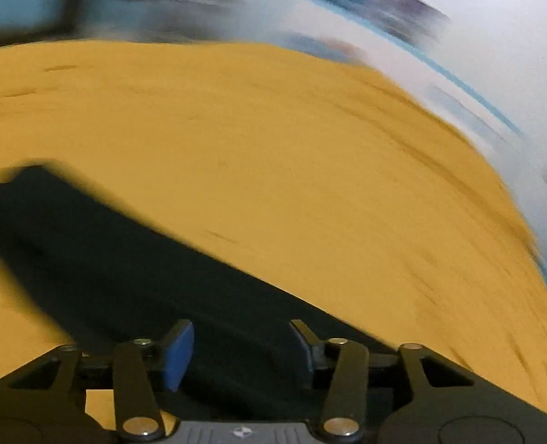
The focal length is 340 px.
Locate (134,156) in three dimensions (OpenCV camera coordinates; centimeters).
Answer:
(-17.4, -8.4, 39.8)

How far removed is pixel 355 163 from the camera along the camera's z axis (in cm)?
78.6

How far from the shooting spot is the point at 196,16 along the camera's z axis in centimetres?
162.1

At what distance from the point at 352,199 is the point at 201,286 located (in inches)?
15.67

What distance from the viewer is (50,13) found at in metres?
1.260

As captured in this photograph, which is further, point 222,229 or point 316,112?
point 316,112

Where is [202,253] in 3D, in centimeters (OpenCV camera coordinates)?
(-6.8, 3.0, 32.1)

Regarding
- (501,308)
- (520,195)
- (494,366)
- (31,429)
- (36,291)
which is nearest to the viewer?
(31,429)

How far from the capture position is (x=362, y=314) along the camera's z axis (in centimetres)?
37.1

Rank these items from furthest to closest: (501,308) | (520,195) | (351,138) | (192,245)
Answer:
(520,195)
(351,138)
(501,308)
(192,245)

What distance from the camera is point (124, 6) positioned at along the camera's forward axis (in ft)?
5.013

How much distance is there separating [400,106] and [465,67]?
68.9 cm

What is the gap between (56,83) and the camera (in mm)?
435

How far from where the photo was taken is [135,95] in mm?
516

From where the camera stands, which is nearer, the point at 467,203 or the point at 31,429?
the point at 31,429

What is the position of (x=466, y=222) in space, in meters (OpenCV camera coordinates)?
(0.574, -0.006, 0.893)

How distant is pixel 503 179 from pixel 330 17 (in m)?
1.388

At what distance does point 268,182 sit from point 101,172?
0.821 ft

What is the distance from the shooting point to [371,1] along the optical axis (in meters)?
1.567

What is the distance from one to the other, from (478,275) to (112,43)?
92.6 cm

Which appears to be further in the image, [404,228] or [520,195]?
[520,195]

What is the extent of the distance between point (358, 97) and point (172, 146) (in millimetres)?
1018

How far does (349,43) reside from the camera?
170.0 centimetres
